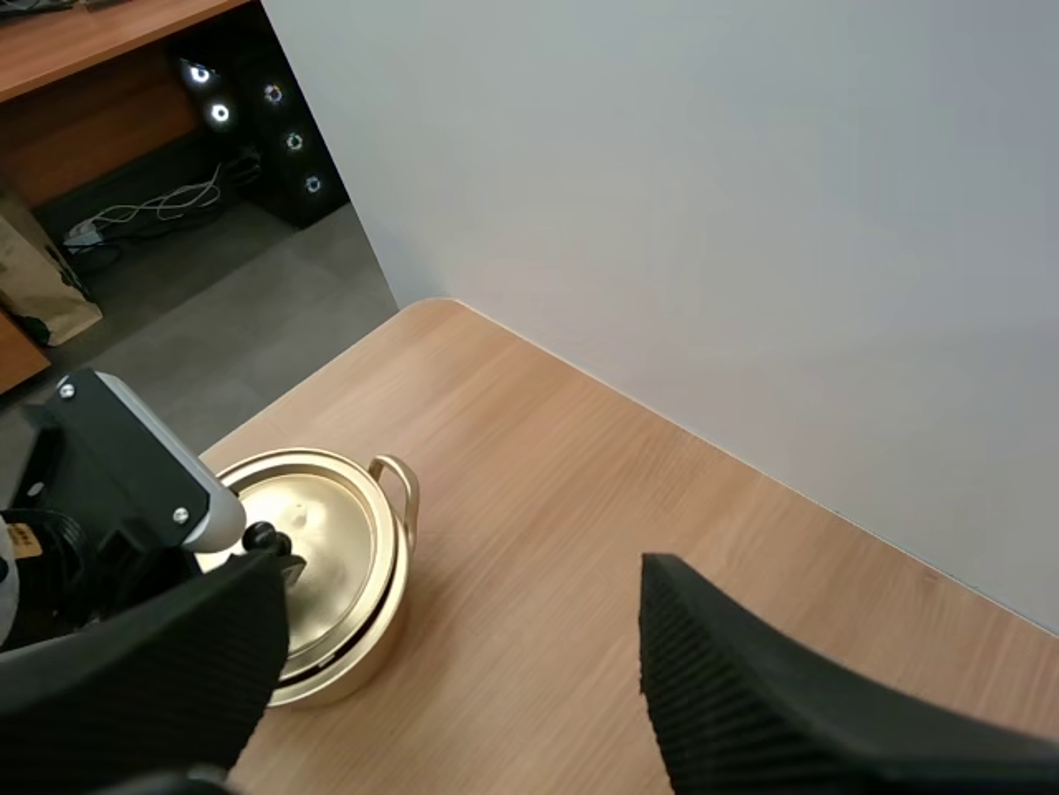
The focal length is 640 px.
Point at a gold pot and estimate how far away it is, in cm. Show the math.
Pixel: (318, 497)
Edge pixels: (312, 451), (364, 683)
Apparent size = sqrt((364 - 312)^2 + (683 - 451)^2) = 238 px
Real size ≈ 16.9 cm
Distance = focal length * real size / apparent size = 640 * 16.9 / 238 = 45.4 cm
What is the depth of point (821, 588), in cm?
44.7
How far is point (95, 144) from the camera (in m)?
2.332
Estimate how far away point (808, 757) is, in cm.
6.1
